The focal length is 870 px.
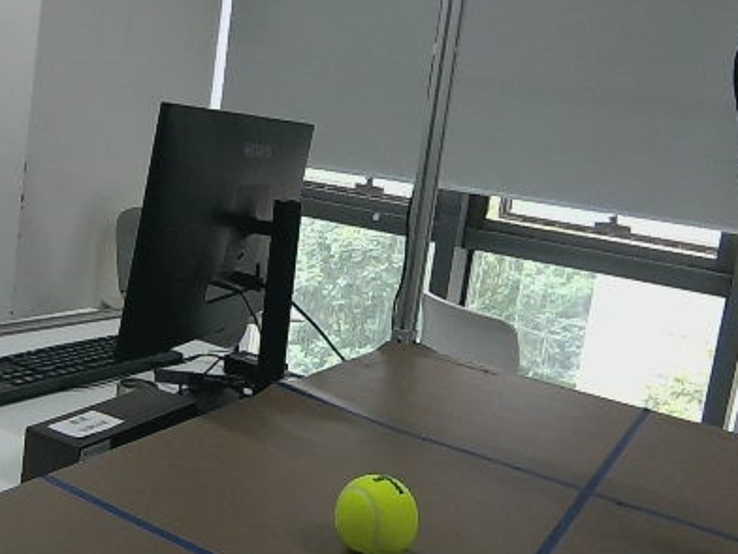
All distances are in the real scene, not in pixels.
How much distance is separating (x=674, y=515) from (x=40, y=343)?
3.433ft

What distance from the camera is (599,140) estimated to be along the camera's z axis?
2615 millimetres

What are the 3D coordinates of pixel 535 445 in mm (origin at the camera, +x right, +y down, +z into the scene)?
(198, 201, 1085)

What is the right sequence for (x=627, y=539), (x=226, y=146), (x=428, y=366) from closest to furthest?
(x=627, y=539), (x=226, y=146), (x=428, y=366)

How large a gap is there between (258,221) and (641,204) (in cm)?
161.5

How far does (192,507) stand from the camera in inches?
30.21

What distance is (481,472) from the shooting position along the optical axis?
0.974 m

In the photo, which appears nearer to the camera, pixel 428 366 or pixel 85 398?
pixel 85 398

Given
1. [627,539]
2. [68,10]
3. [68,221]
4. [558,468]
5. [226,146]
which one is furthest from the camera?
[68,221]

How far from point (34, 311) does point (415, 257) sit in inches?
55.39

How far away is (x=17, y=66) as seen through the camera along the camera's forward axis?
2231 millimetres

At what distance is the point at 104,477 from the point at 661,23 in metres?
2.221

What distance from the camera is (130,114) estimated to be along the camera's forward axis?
102.61 inches

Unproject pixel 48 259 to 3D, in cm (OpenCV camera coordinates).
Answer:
(-90.8, -4.9, 240.6)

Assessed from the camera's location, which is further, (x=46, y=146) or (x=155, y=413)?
(x=46, y=146)

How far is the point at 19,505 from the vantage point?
71.4cm

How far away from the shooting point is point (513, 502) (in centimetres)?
90.8

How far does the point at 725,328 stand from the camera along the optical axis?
2.637 meters

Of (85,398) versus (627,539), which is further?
(85,398)

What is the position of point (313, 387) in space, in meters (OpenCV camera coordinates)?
(-0.074, 0.145, 1.162)

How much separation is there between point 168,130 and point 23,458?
40.8cm

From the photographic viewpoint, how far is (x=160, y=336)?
1.106 meters

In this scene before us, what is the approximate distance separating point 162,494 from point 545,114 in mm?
2126
